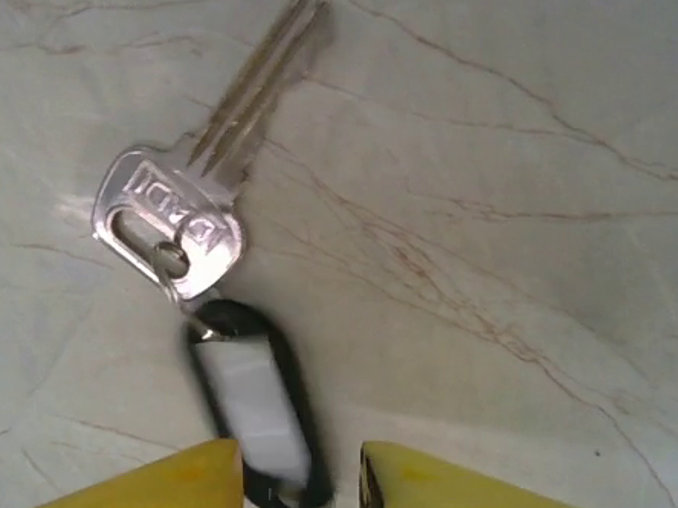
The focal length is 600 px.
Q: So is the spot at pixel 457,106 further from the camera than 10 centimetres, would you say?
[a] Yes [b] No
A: b
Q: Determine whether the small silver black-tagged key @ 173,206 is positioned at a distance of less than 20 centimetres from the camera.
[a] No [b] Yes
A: b
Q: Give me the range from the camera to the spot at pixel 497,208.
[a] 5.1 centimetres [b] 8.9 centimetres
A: b
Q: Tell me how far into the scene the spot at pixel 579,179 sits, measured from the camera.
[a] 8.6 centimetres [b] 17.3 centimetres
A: a
